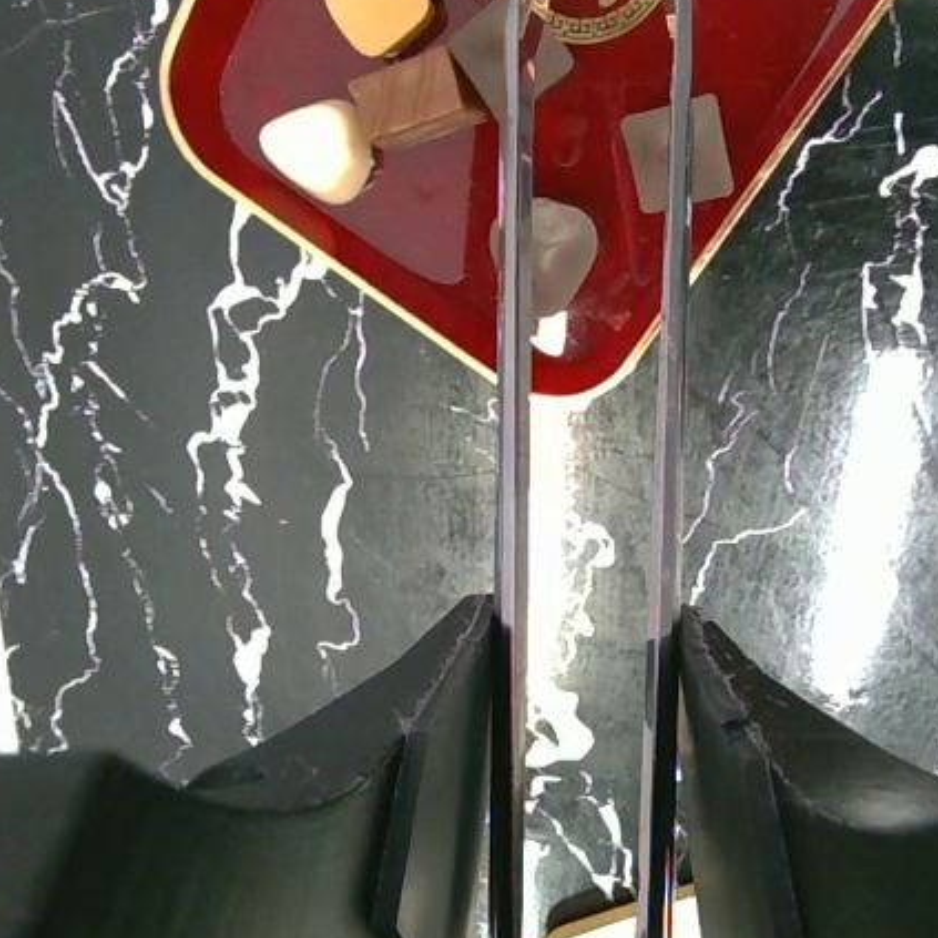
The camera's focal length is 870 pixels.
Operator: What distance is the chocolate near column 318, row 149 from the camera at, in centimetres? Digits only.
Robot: 26
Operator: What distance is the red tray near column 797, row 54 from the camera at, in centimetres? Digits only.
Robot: 25
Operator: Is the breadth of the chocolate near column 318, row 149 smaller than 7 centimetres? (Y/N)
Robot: Y
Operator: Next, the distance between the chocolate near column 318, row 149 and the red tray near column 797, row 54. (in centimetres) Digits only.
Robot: 14
